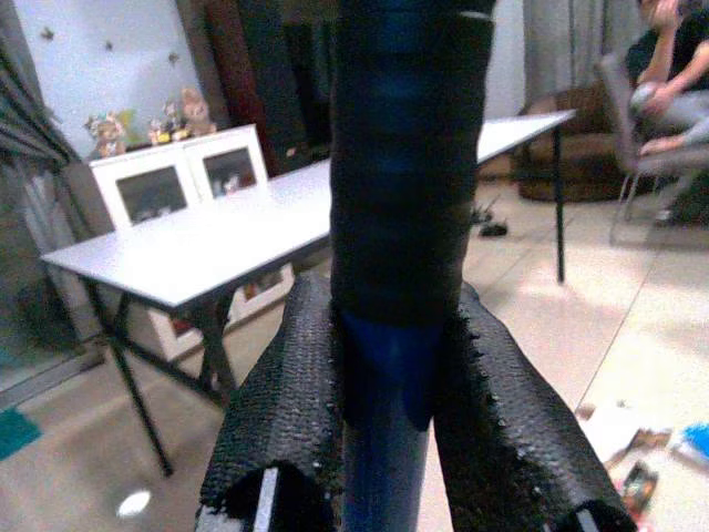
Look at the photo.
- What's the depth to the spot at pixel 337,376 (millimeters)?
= 66
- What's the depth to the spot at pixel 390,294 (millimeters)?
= 71
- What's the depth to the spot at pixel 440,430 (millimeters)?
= 83
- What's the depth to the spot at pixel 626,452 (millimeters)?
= 1048
